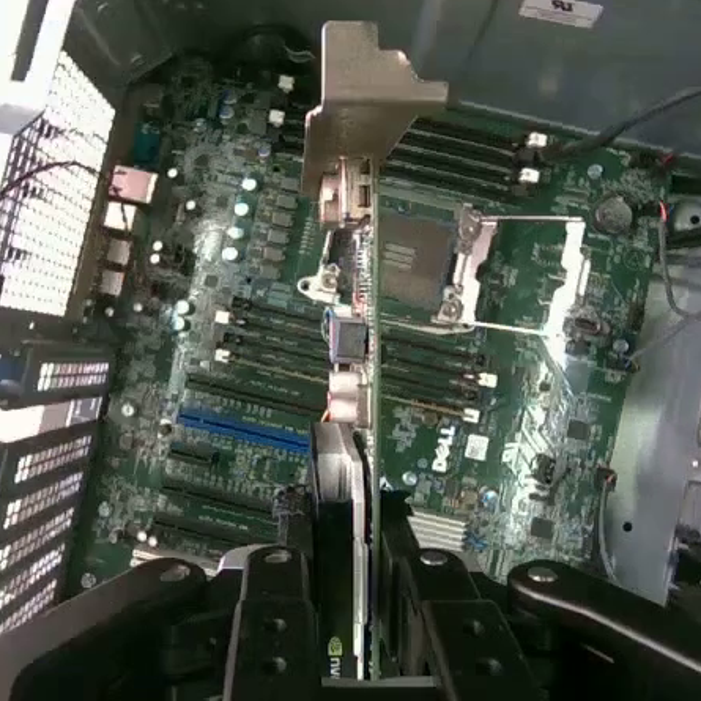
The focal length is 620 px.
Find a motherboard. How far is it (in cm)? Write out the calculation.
Position in the image: (515, 260)
Edge pixels: (92, 314), (622, 401)
Span in pixels = √((622 − 92)² + (401 − 314)²) = 537 px
Physical span ≈ 30.3 cm
Depth = focal length × physical span ÷ span in pixels = 620 × 30.3 ÷ 537 = 35.0 cm
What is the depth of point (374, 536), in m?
0.131
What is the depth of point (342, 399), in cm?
15.0
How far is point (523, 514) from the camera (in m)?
0.347
